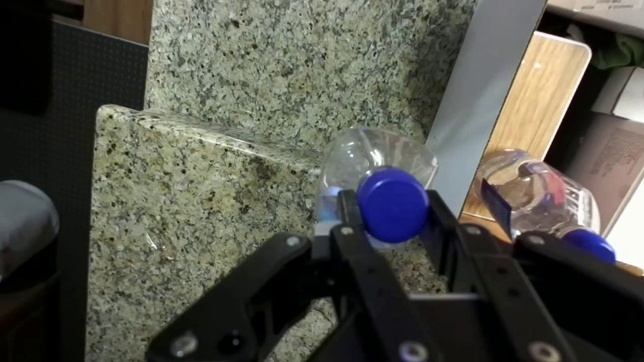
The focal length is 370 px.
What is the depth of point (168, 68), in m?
0.586
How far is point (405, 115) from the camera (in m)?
0.573
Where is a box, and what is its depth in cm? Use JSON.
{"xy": [478, 95], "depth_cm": 38.3}
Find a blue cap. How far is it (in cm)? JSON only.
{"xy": [393, 211], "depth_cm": 15.5}
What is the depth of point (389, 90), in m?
0.564
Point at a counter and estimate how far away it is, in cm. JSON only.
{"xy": [201, 211], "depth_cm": 52.9}
